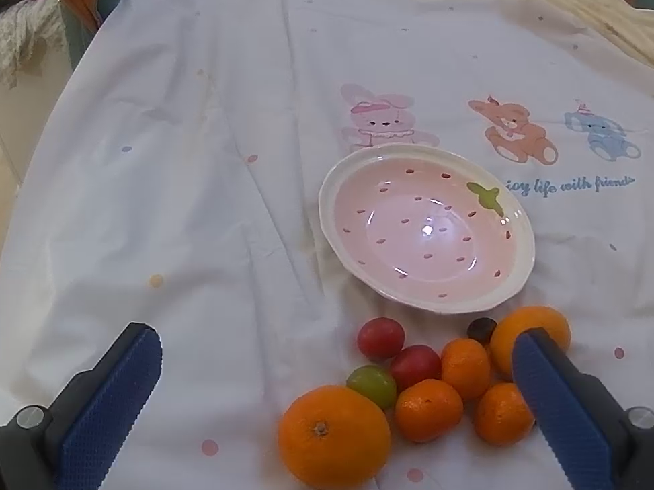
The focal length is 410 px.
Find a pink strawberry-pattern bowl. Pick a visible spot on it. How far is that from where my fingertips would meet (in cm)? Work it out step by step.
Where the fingertips would meet: at (334, 318), depth ~ 13.1 cm
Pink strawberry-pattern bowl: at (420, 223), depth ~ 38.1 cm
Ahead = object depth - fingertip depth = 38.1 - 13.1 = 25.0 cm
Right of the fingertips ~ 8.0 cm
Down from the fingertips ~ -2.2 cm
Total distance = sqrt(ahead**2 + right**2 + down**2) = sqrt(25.0**2 + 8.0**2 + (-2.2)**2) = 26.3 cm
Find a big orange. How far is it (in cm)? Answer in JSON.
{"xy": [502, 344], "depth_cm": 26.0}
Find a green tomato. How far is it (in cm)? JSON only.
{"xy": [372, 381], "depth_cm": 24.2}
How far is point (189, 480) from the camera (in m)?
0.185
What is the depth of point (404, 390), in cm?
25.1
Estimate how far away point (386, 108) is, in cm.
50.0
